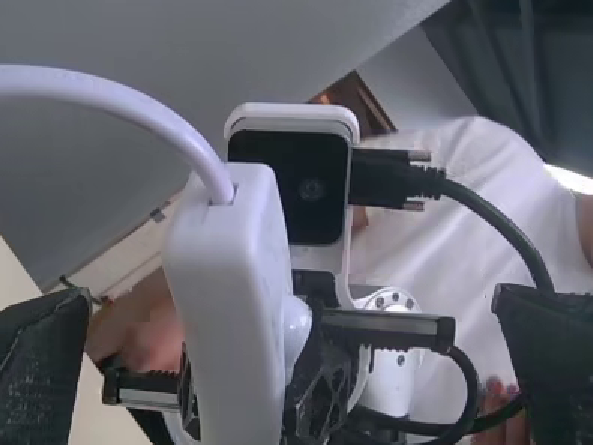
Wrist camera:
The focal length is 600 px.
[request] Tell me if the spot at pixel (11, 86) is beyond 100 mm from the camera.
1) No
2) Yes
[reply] 1) No
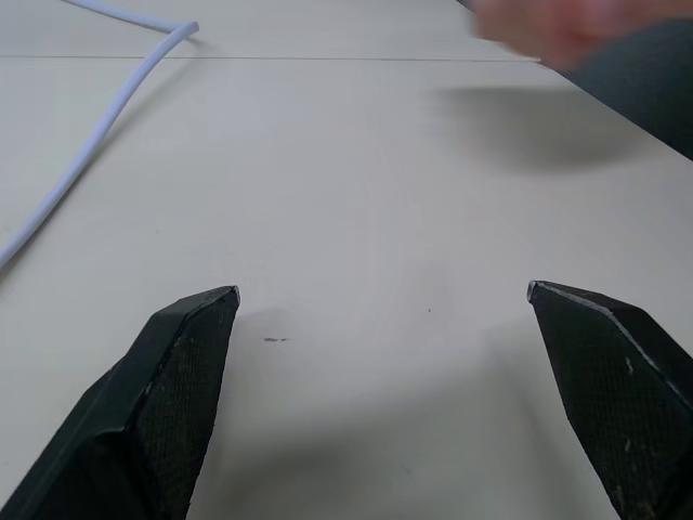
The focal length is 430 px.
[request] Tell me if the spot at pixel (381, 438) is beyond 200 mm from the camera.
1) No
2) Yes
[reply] 1) No
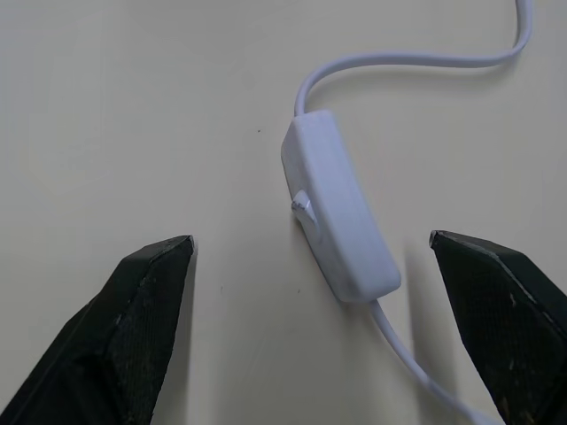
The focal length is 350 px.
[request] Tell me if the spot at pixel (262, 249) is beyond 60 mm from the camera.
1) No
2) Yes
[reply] 2) Yes
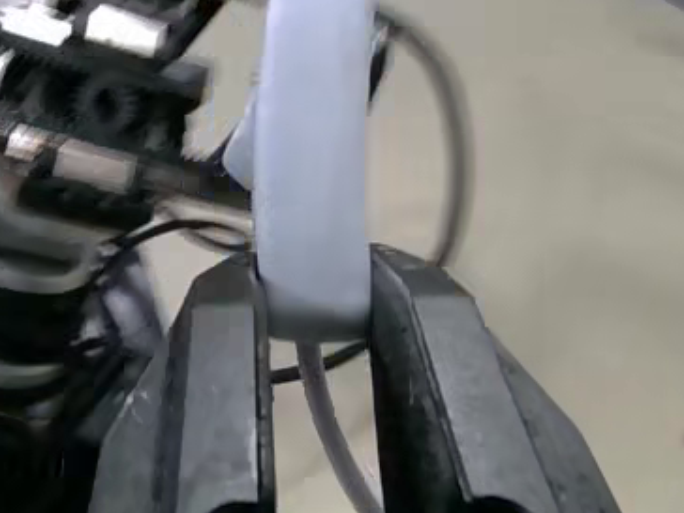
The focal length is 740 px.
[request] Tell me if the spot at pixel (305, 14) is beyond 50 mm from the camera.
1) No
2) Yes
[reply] 2) Yes
